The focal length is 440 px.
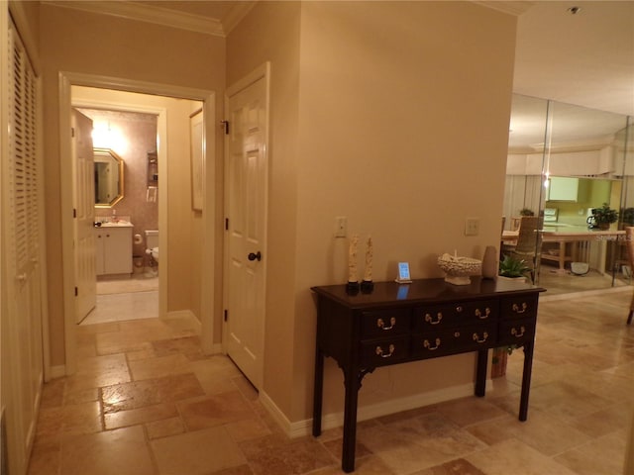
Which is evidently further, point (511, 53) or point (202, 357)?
point (202, 357)

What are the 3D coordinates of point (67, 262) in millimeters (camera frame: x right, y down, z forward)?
(-1737, 176, 3045)

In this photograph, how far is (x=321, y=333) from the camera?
7.63 ft

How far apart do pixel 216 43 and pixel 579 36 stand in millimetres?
2844

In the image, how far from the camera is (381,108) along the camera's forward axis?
2467 millimetres

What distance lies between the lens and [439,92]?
8.64 feet

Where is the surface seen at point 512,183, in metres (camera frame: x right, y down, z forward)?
(2.75, -0.76, 6.14)

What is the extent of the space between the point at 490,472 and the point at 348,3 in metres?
2.48

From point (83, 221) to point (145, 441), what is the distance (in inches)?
105

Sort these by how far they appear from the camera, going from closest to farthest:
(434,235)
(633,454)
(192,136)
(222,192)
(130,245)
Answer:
(633,454) → (434,235) → (222,192) → (192,136) → (130,245)

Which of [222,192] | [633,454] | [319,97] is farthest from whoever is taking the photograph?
[222,192]

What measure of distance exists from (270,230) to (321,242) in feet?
1.23

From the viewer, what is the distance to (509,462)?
223cm

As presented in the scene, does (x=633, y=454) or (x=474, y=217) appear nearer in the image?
(x=633, y=454)

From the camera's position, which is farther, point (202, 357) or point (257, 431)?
point (202, 357)

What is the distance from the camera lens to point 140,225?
22.6 feet

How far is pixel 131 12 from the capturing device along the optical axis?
3.02 meters

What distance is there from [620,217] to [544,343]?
3797 mm

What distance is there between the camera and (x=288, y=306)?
2389mm

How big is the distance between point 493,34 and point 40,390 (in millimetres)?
3599

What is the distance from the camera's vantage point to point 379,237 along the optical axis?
2541mm

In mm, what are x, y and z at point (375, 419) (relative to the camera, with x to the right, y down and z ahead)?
(352, 1086, 2609)

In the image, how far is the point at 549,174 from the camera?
5.88 m
